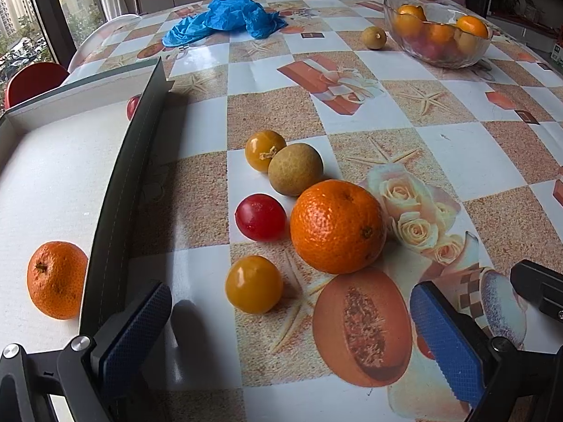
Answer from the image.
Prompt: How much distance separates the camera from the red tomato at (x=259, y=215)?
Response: 122 mm.

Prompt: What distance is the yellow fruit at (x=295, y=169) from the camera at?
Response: 132 mm.

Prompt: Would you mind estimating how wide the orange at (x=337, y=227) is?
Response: 35 mm.

